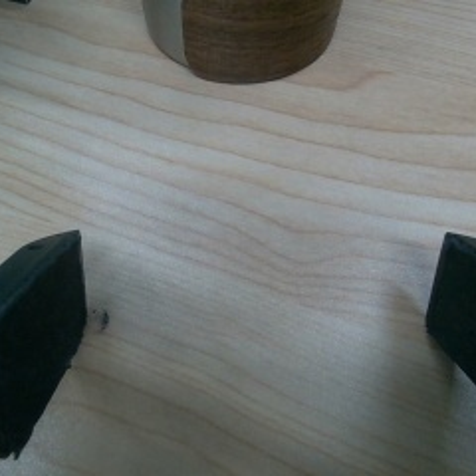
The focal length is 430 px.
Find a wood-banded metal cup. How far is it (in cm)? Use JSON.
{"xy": [240, 40], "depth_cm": 12.4}
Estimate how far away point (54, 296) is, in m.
0.08
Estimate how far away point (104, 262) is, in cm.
11.1
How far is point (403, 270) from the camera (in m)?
0.11
